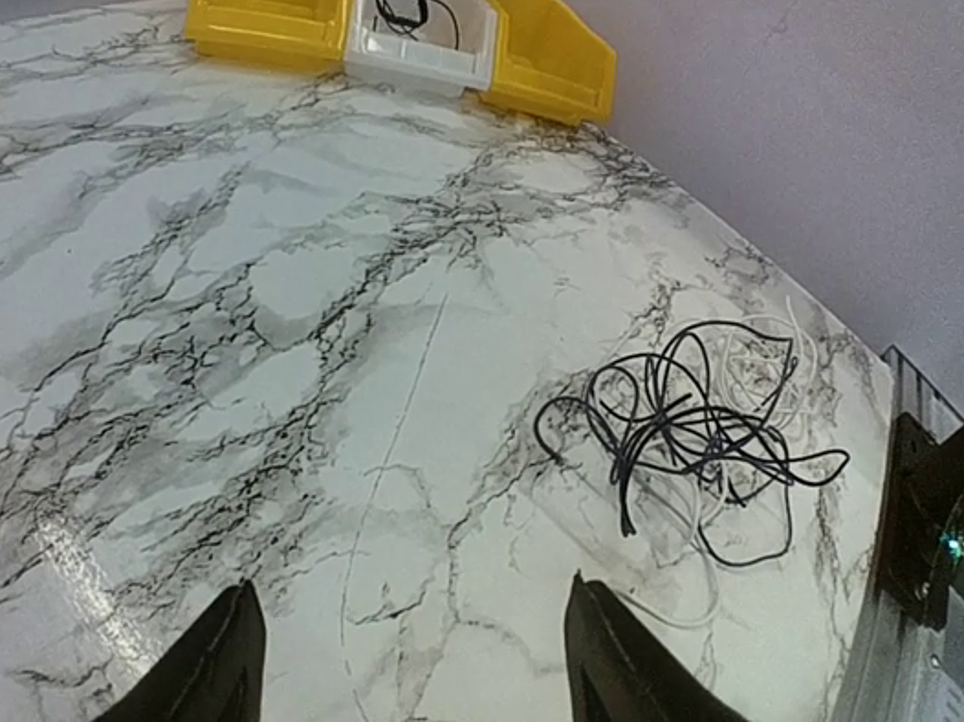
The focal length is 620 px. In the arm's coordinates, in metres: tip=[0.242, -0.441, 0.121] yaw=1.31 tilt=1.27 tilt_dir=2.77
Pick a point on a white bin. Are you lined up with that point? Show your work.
White bin: pixel (424, 61)
Going straight down, the gripper lands at: (304, 705)
Offset right in the picture ≈ 0.035 m
Offset up in the picture ≈ 0.425 m
Picture right, in the arm's axes = (cos(yaw), sin(yaw)) = (cos(1.31), sin(1.31)) = (0.258, 0.966)
Picture up, in the arm's axes = (-sin(yaw), cos(yaw)) = (-0.966, 0.258)
Move = offset right × picture right + offset up × picture up = 0.035 × (0.258, 0.966) + 0.425 × (-0.966, 0.258) = (-0.402, 0.143) m
Target = tip + move = (0.242, -0.441) + (-0.402, 0.143) = (-0.160, -0.298) m
Length of the move = √((-0.402)² + 0.143²) = 0.427 m
Lined up (within 0.02 m)? 0.427 ≥ 0.02, so no
